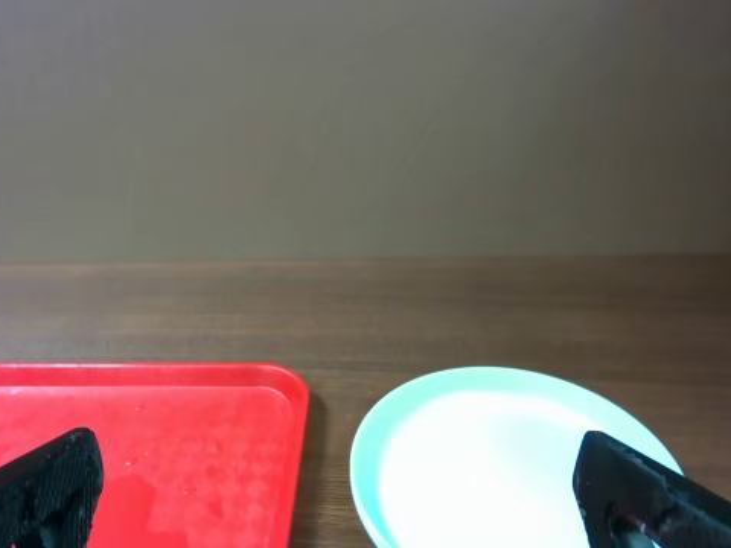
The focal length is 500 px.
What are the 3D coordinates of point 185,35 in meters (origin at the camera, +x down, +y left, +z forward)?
(-0.252, 0.191, 0.509)

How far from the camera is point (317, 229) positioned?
60.2cm

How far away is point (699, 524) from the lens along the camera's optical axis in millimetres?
66

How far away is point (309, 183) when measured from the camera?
577mm

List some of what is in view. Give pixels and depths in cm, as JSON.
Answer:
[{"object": "plate", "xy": [495, 457], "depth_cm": 33.0}]

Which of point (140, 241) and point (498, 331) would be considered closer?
point (498, 331)

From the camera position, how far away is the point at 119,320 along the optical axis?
498mm

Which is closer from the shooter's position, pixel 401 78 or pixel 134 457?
pixel 134 457

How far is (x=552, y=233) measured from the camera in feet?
1.992

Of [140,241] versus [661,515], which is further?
[140,241]

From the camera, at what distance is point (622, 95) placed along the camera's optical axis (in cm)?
54.0

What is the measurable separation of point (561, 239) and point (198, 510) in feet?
1.636

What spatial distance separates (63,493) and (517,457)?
0.304m

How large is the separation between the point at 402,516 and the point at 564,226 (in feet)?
1.411

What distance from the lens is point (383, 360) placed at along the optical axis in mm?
434

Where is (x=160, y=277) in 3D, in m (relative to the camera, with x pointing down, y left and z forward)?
(0.005, 0.248, 0.585)

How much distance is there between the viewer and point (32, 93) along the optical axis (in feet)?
1.760

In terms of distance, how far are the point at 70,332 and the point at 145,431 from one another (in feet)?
0.634
